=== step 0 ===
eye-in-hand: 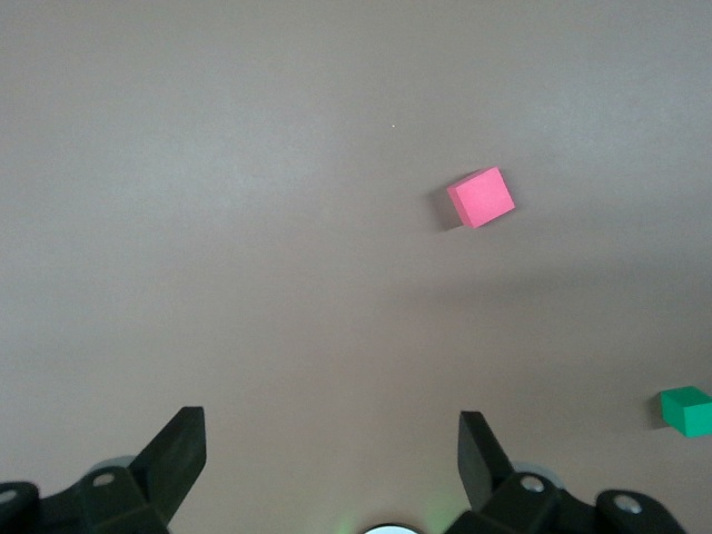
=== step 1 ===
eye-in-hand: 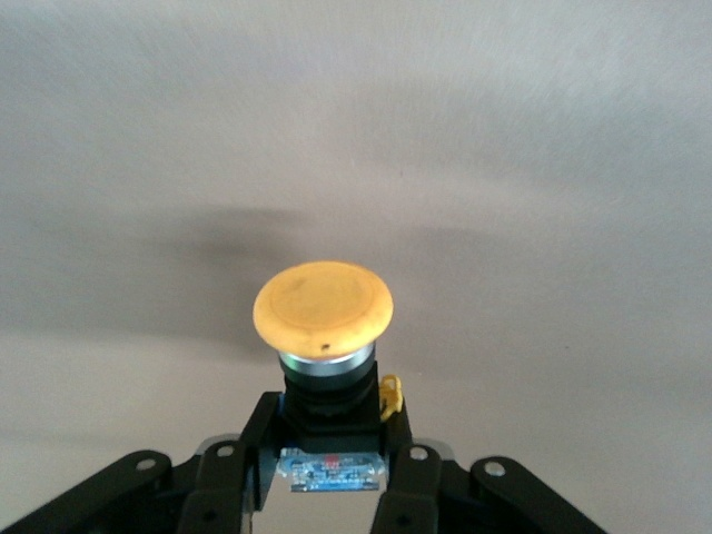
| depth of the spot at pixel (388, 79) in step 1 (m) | 0.174 |
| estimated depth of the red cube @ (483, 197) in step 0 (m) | 0.555 |
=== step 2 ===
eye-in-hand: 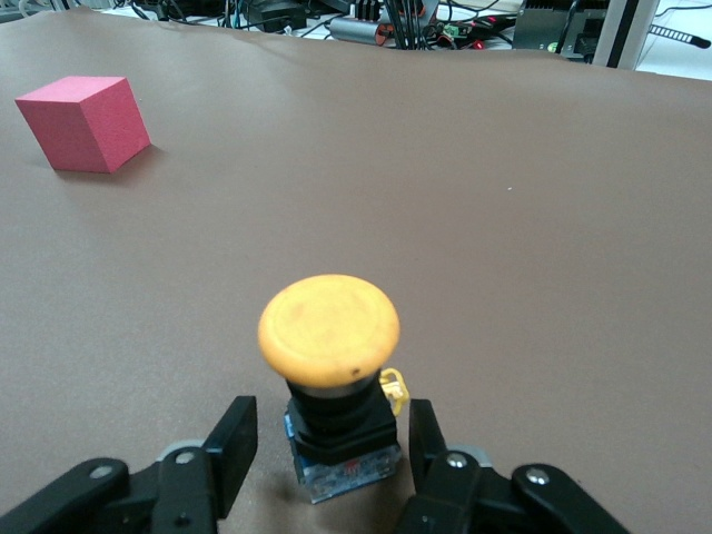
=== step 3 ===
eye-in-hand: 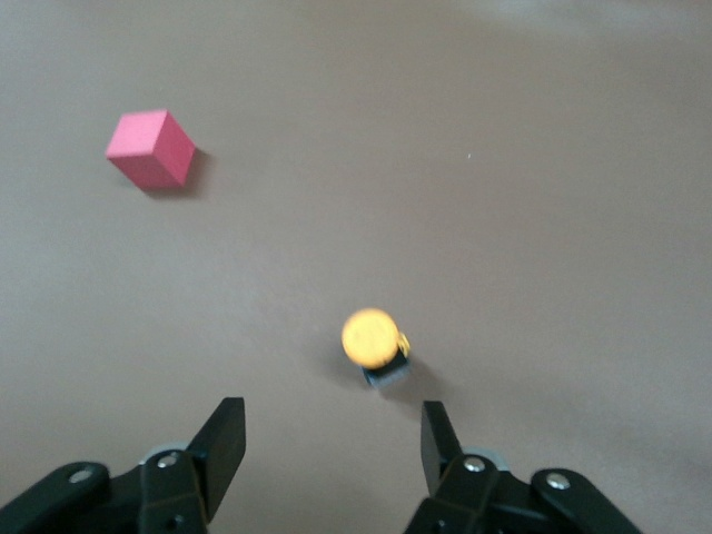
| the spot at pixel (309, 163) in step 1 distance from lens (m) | 0.187 |
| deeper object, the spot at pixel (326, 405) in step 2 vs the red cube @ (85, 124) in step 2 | red cube @ (85, 124) in step 2 |
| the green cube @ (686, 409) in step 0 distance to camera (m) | 0.619 |
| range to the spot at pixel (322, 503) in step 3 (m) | 0.323 |
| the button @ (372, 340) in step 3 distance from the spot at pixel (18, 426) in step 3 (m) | 0.365 |
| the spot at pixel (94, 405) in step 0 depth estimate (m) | 0.686 |
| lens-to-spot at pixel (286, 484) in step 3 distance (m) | 0.334 |
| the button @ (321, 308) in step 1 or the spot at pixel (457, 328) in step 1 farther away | spot at pixel (457, 328) in step 1 |
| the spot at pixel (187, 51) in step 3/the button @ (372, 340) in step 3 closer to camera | button @ (372, 340) in step 3 |
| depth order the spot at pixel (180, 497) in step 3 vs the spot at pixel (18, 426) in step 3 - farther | spot at pixel (18, 426) in step 3 |
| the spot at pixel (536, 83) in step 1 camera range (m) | 0.178 |
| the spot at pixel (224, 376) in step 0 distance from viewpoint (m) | 0.673 |
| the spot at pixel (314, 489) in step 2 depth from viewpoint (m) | 0.148 |
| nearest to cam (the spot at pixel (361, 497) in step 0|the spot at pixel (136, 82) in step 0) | spot at pixel (136, 82) in step 0 |
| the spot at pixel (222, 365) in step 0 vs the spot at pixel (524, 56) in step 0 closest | spot at pixel (524, 56) in step 0 |
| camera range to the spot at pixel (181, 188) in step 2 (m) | 0.332 |
